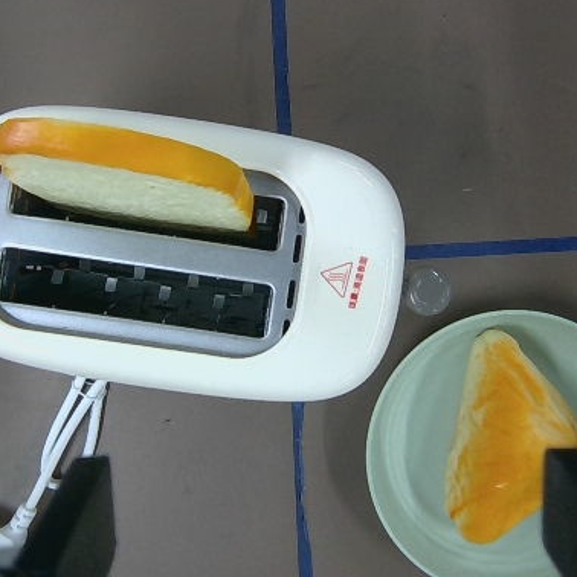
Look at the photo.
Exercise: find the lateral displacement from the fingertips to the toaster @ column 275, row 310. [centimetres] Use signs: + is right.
-1.0

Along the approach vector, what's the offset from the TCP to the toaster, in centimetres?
18.0

